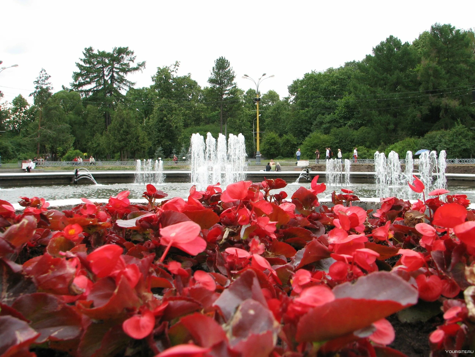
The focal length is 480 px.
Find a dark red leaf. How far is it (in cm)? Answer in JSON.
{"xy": [50, 316], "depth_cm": 36.5}
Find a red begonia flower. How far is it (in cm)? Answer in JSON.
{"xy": [183, 238], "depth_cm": 37.4}
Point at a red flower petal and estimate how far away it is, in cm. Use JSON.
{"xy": [316, 296], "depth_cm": 35.9}
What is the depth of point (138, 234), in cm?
42.8
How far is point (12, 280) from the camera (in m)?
0.371
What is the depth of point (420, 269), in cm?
38.6
